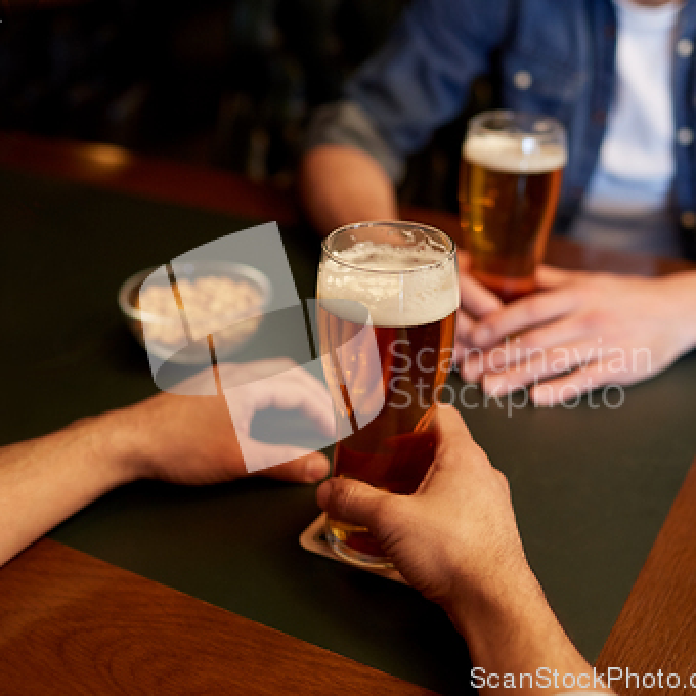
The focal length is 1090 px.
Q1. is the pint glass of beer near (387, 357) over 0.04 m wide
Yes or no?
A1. Yes

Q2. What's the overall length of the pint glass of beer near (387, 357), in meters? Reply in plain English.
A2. Along its longest axis, the pint glass of beer near (387, 357) measures 0.189 m.

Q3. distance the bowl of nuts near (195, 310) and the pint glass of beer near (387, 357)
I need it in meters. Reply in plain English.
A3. The bowl of nuts near (195, 310) and the pint glass of beer near (387, 357) are 0.214 m apart.

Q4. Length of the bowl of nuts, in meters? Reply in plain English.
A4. The length of the bowl of nuts is about 0.104 m.

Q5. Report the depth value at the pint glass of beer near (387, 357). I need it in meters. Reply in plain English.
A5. In camera coordinates, the pint glass of beer near (387, 357) has a depth of 0.597 m.

